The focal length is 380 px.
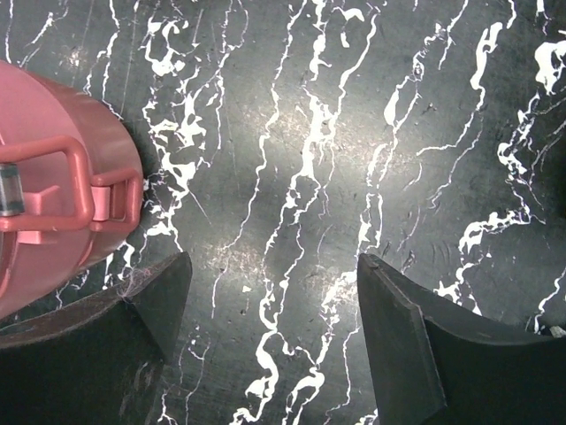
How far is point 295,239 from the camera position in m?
0.318

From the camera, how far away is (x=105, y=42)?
29.8cm

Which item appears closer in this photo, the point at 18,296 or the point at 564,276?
the point at 18,296

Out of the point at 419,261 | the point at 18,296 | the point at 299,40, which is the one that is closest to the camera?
the point at 18,296

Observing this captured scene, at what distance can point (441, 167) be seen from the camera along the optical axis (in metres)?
0.310

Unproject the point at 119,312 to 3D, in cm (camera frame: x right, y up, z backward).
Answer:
(-3.8, -2.3, -8.9)

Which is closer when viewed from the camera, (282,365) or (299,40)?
(299,40)

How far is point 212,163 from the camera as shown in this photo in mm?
310

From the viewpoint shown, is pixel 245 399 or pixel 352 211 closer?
pixel 352 211

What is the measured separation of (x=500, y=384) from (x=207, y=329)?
0.992 feet

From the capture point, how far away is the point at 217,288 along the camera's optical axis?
0.324 m

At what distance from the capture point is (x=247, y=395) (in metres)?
0.337

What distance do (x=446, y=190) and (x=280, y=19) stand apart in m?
0.189

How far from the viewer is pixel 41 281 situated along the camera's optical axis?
180mm

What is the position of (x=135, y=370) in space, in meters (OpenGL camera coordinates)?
(-0.037, -0.040, -0.097)

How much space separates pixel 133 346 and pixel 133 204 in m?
0.155

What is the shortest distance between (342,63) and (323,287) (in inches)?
7.15

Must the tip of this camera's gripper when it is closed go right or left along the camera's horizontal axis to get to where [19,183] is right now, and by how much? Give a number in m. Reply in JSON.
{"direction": "left", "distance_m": 0.092}

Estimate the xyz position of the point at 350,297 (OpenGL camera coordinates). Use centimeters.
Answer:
(5.8, -7.2, -32.5)

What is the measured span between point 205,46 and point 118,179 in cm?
14.1

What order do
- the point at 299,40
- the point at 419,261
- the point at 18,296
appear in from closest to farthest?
1. the point at 18,296
2. the point at 299,40
3. the point at 419,261

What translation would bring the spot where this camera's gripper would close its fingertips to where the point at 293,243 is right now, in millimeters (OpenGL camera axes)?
(13, -6, -169)

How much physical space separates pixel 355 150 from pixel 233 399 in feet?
0.788

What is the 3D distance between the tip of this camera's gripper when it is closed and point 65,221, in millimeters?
85

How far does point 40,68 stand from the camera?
30.0 cm

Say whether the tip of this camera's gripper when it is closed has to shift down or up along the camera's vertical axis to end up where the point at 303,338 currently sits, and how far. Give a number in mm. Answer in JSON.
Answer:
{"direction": "down", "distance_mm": 90}

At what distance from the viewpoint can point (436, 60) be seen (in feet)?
0.980
